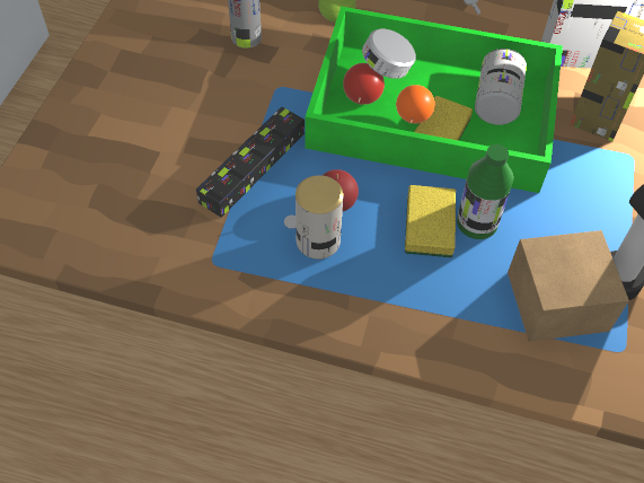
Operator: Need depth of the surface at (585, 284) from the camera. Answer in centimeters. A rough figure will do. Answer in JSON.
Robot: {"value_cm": 113}
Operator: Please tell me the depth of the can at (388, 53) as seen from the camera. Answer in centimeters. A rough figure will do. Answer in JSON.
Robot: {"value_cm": 135}
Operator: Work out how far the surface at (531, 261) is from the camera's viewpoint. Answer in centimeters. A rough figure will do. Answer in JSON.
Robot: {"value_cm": 114}
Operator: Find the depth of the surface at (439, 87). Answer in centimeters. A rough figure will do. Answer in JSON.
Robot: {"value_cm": 144}
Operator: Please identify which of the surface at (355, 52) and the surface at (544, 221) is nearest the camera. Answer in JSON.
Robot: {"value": "surface at (544, 221)"}
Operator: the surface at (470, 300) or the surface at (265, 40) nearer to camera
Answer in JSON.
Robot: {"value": "surface at (470, 300)"}
